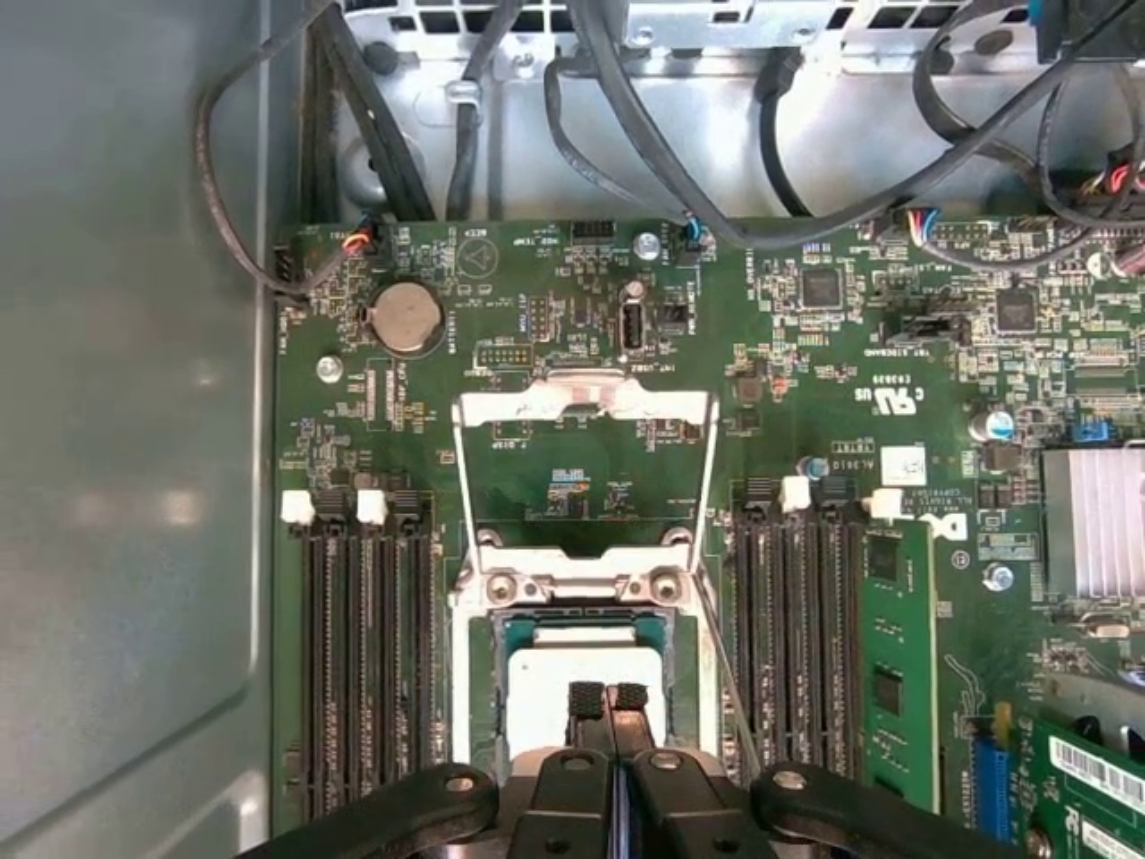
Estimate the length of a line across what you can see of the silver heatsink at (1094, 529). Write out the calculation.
Physical size ≈ 4.1 cm
Edges: (1094, 450), (1094, 598)
Size in pixels = 598 - 450 = 148 px
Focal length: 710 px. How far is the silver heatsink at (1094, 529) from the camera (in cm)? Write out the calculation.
Depth = focal length · physical size / size in pixels = 710 · 4.1 / 148 = 19.7 cm
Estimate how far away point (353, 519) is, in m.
0.202
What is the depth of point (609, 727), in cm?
13.5
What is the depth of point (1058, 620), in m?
0.204
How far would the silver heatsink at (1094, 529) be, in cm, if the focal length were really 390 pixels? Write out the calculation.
Depth = focal length · physical size / size in pixels = 390 · 4.1 / 148 = 10.8 cm
